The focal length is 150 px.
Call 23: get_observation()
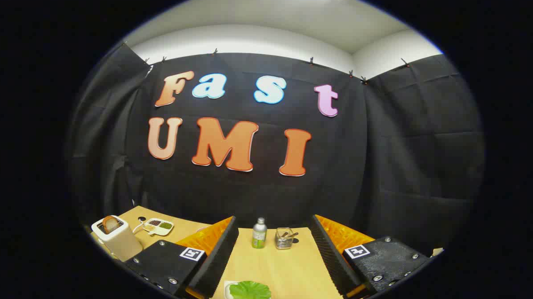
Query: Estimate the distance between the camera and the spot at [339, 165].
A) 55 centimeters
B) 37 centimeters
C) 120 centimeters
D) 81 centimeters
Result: D
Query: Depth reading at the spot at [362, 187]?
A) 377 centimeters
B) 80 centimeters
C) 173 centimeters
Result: B
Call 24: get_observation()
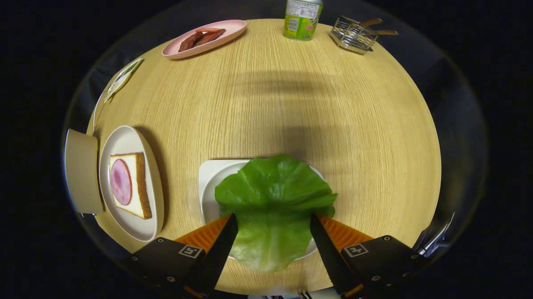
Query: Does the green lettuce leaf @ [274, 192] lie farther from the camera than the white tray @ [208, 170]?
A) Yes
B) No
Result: B
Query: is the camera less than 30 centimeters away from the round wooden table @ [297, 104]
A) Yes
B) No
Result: A
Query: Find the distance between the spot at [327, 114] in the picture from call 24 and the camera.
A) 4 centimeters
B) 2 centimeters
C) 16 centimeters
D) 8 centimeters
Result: C
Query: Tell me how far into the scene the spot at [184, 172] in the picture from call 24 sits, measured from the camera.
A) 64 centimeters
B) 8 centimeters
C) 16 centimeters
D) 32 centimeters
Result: C
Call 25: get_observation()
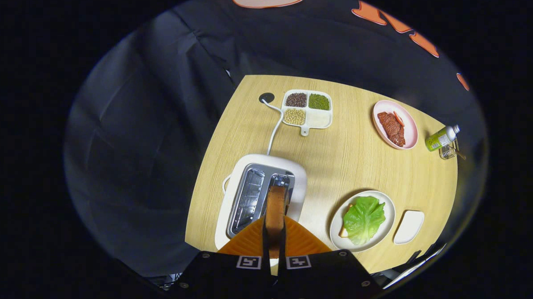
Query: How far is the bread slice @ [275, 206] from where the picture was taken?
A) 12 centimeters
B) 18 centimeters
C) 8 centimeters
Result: A
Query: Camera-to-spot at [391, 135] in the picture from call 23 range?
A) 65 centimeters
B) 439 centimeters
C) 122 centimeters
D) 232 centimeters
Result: A
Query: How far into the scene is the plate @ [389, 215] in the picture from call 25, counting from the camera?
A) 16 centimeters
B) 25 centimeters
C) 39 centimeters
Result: B
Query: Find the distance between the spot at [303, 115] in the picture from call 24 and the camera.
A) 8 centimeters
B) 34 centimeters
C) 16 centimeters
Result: C
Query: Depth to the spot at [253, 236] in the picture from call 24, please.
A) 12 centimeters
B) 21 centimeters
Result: A
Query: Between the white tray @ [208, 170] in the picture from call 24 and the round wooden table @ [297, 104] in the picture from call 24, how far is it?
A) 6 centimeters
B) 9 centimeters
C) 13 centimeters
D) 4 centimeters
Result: C
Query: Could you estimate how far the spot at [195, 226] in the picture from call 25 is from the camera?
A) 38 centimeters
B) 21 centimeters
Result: A
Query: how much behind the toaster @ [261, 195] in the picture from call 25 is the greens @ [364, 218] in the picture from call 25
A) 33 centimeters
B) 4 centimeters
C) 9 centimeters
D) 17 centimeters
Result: B
